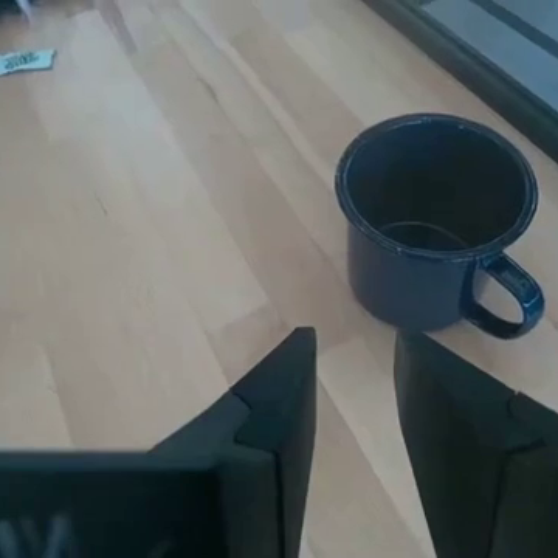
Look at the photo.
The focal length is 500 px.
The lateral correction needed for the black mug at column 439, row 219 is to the right.
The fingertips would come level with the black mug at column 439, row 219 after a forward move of 9.2 inches.
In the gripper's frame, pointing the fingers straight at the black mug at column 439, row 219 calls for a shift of 3.0 inches to the right and 1.0 inches down.
